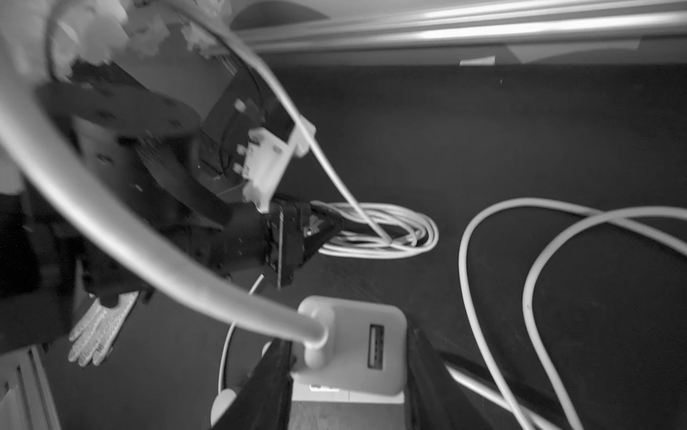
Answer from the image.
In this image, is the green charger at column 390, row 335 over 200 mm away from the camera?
No.
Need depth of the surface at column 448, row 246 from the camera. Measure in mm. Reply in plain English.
About 271 mm from the camera.
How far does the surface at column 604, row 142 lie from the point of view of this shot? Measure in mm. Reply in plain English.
Close to 255 mm.
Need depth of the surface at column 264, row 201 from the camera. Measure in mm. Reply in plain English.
204 mm from the camera.
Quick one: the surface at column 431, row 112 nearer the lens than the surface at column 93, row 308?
Yes.
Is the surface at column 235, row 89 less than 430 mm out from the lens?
No.
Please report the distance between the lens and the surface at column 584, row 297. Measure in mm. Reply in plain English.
It's 212 mm away.
